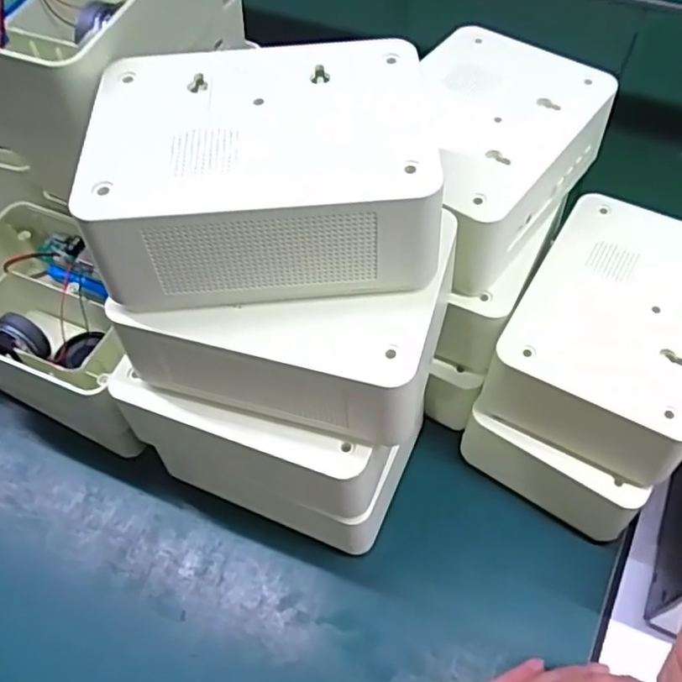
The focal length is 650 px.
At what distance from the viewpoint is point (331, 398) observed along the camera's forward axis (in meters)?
0.274

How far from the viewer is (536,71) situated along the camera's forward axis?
36.5 cm

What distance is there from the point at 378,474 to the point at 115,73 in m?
0.226

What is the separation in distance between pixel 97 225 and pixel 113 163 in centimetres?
2.8

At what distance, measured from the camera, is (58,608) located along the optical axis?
0.371m

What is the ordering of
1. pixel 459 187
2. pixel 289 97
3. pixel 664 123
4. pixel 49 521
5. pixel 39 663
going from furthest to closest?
pixel 664 123 > pixel 49 521 > pixel 39 663 > pixel 459 187 > pixel 289 97

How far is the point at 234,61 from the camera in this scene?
0.284 m

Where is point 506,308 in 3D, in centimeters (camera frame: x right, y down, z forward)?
(8.8, -1.7, 34.4)

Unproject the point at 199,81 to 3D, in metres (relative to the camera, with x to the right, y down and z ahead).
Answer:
(-0.061, -0.112, 0.280)

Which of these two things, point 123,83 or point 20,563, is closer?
point 123,83

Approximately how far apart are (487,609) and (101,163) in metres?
0.307

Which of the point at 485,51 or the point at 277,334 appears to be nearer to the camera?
the point at 277,334

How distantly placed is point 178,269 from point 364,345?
0.266 ft

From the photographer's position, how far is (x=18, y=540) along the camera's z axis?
1.290ft

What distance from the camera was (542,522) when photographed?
393 millimetres

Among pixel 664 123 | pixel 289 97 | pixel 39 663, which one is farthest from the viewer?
pixel 664 123

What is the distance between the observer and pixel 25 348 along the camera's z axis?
0.374m

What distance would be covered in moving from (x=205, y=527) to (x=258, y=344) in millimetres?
174

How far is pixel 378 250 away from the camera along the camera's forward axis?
0.833 ft

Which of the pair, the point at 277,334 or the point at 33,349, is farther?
the point at 33,349

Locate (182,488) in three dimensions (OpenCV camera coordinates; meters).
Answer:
(-0.100, 0.093, 0.409)

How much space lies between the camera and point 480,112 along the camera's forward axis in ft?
1.122

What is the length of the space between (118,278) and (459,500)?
24.9 cm
